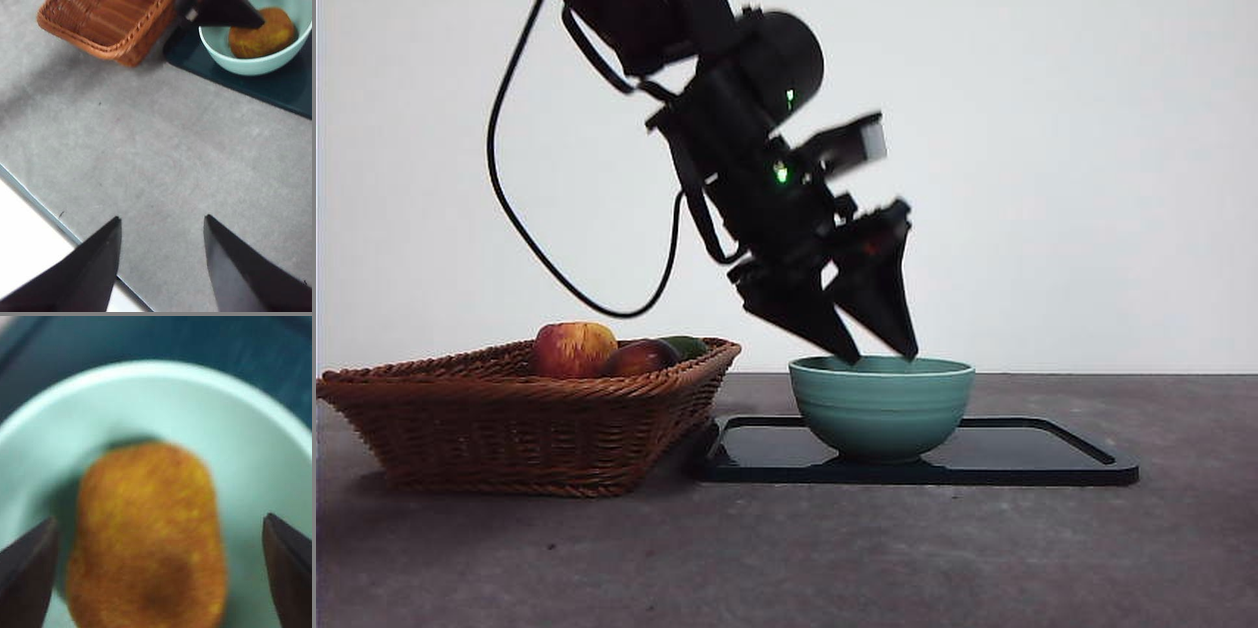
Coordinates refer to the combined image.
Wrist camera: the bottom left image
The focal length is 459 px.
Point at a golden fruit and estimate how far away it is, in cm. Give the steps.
Location: (147, 560)
Edge pixels: (71, 549), (223, 549)
Span in pixels = 223 - 71 = 152 px
True span ≈ 5.2 cm
Distance = focal length × true span / span in pixels = 459 × 5.2 / 152 = 15.7 cm
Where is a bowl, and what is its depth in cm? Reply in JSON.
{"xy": [297, 469], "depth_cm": 15.4}
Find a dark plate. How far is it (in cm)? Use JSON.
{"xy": [216, 317], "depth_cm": 23.3}
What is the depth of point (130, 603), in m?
0.142
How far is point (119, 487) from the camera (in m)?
0.157
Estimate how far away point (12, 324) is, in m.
0.215
